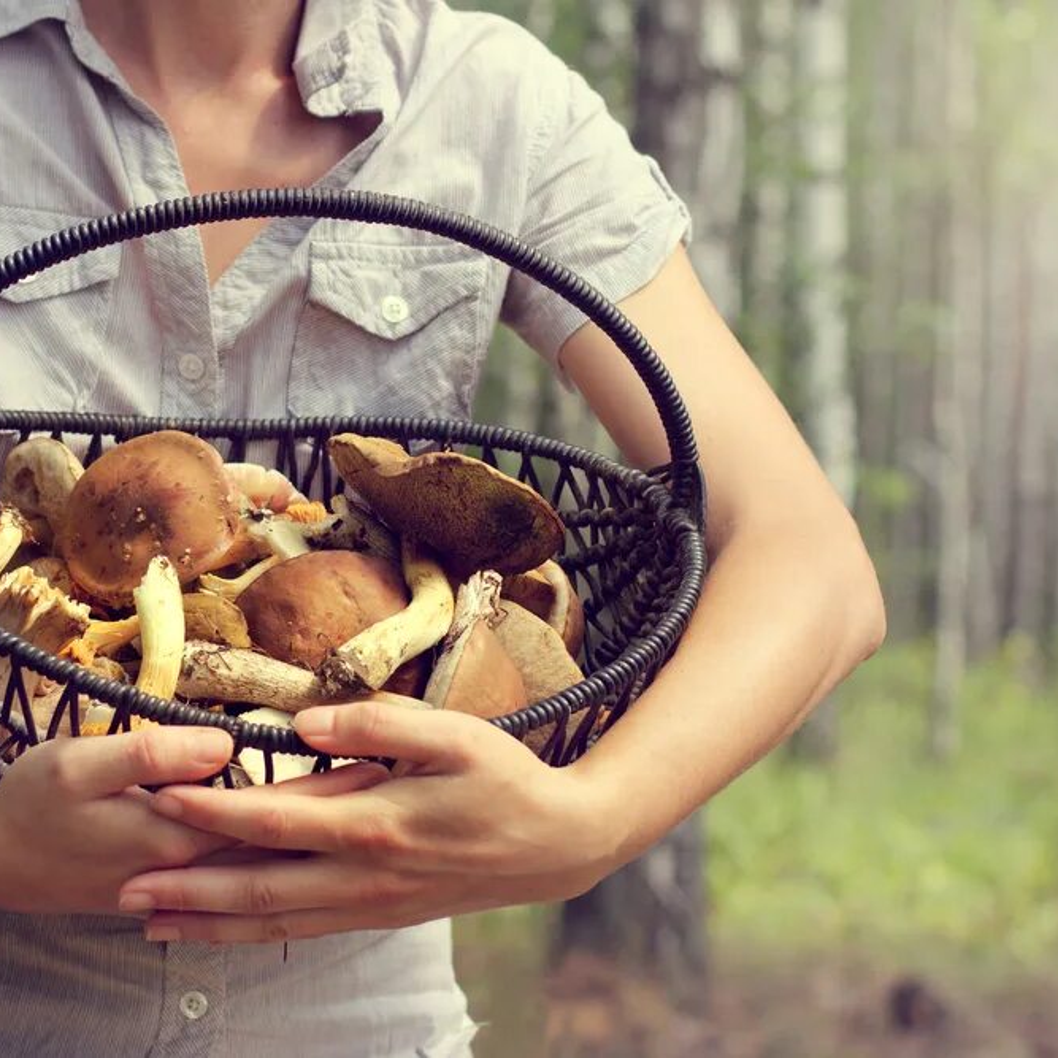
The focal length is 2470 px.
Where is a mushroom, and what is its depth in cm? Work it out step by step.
Position in the image: (260, 681)
Edge pixels: (184, 668), (425, 706)
Size in the image = sqrt((425 - 184)**2 + (706 - 668)**2) = 244 px
True size ~ 9.8 cm
Depth = focal length * true size / size in the image = 2470 * 9.8 / 244 = 99.2 cm
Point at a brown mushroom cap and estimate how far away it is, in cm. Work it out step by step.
Position in the image: (451, 505)
Edge pixels: (329, 451), (559, 551)
Size in the image = sqrt((559 - 329)**2 + (551 - 451)**2) = 251 px
True size ~ 10.9 cm
Depth = focal length * true size / size in the image = 2470 * 10.9 / 251 = 107.3 cm
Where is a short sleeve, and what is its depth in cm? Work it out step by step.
Position in the image: (590, 213)
Edge pixels: (555, 362), (590, 86)
Size in the image = sqrt((590 - 555)**2 + (362 - 86)**2) = 278 px
True size ~ 14.4 cm
Depth = focal length * true size / size in the image = 2470 * 14.4 / 278 = 127.9 cm
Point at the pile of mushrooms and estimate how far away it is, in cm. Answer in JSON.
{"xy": [265, 582], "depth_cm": 103.6}
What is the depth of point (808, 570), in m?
1.126
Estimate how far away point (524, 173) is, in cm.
126.4
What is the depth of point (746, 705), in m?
1.065
